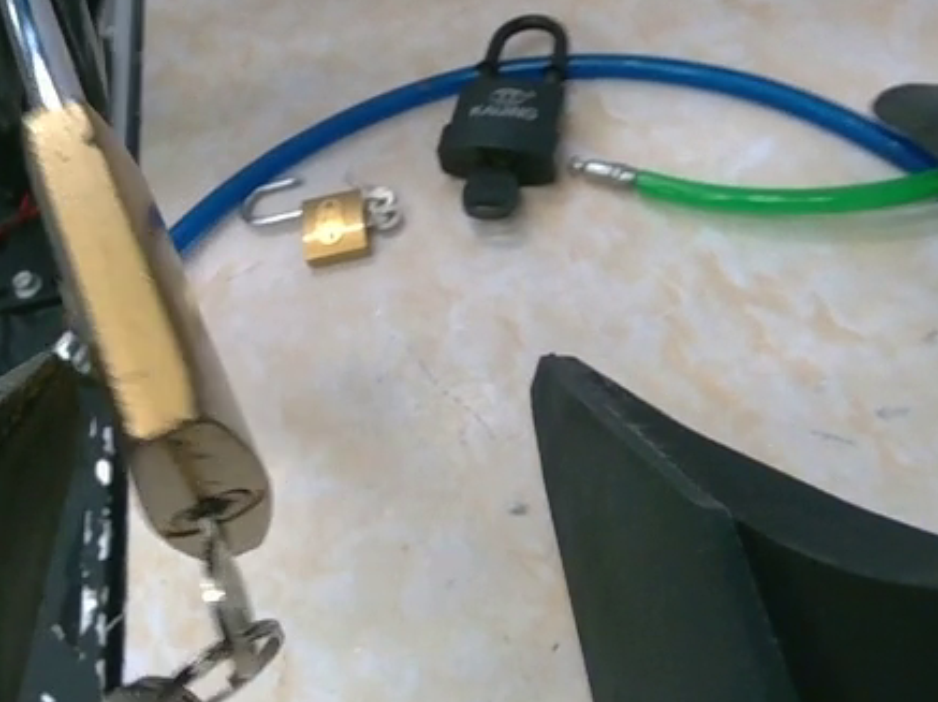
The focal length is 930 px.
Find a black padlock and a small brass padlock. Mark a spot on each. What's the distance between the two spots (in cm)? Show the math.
Black padlock: pixel (499, 142), depth ≈ 43.5 cm
Small brass padlock: pixel (340, 220), depth ≈ 45.4 cm
Offset across the image ≈ 8.2 cm
Depth offset = 45.4 - 43.5 = 1.9 cm
Straight-line distance = √(offset across the image² + depth offset²) = √(8.2² + 1.9²) = 8.4 cm
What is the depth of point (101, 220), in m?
0.12
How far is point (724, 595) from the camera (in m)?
0.08
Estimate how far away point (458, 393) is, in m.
0.40
